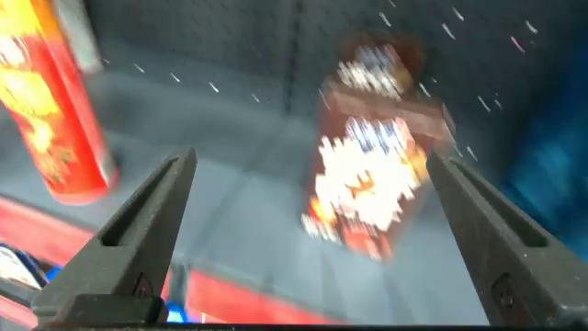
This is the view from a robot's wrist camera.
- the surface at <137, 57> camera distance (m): 0.50
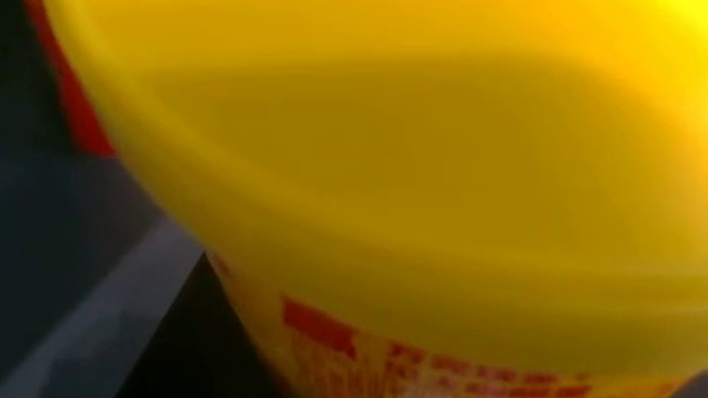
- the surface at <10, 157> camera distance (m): 0.33
